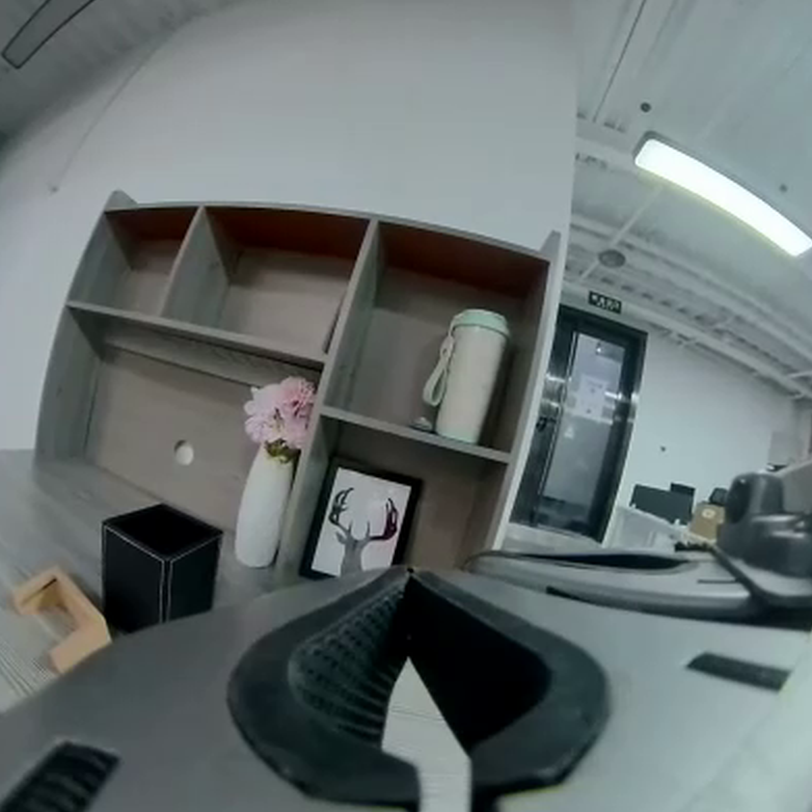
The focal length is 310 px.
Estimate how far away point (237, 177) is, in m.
0.597
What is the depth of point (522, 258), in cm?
39.0
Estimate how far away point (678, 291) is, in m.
2.353
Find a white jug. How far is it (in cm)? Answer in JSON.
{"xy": [462, 383], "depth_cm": 43.2}
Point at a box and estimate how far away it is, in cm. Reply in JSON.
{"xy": [144, 547], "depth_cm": 21.6}
